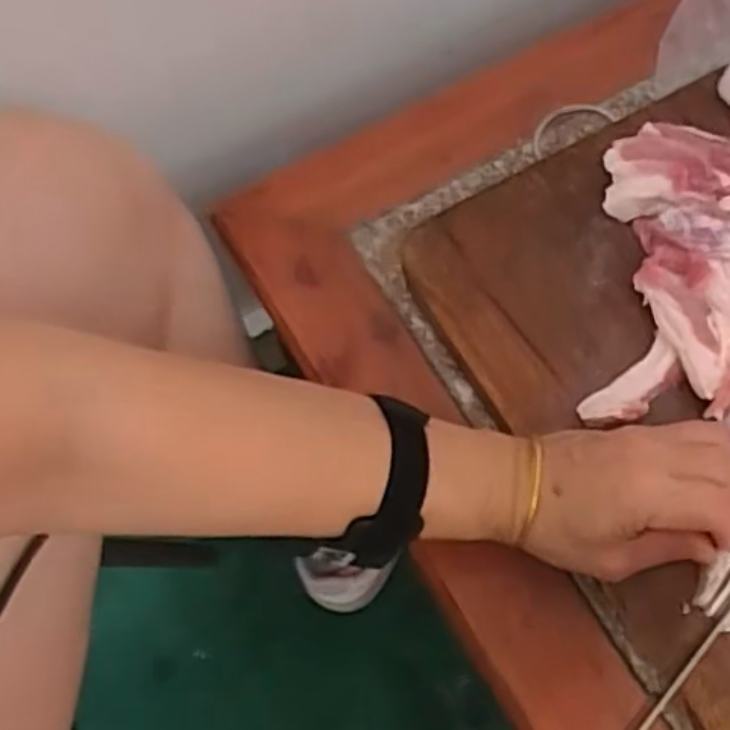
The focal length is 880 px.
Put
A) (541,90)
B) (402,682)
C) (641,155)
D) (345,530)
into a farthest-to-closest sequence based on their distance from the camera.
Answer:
1. (402,682)
2. (541,90)
3. (641,155)
4. (345,530)

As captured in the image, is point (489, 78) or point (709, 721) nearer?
point (709, 721)

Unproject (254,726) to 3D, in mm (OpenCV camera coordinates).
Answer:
(-109, 373, 941)

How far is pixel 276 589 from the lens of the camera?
0.974 meters

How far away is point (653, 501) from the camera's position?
15.77 inches

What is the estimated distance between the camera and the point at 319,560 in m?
0.792

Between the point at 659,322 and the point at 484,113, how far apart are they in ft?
0.808

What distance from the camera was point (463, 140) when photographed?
0.650 meters

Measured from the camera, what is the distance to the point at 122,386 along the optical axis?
1.083 ft

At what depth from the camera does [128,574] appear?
95.3 centimetres

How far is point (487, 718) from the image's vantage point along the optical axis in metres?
0.933

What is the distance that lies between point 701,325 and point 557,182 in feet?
0.471

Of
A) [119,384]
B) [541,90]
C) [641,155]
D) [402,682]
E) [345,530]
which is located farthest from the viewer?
[402,682]

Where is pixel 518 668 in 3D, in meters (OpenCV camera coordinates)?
(0.087, 0.171, 0.487)

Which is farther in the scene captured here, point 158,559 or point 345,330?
point 158,559

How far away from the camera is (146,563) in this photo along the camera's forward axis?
0.947 metres

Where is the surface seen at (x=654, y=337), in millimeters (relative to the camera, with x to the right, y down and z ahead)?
(172, -16, 503)

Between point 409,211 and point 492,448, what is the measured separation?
229 mm

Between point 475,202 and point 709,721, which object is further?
point 475,202

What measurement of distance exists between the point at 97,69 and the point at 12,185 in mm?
222

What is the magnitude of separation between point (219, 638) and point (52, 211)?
22.65 inches

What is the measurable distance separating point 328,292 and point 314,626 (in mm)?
497

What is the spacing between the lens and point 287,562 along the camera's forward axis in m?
0.971
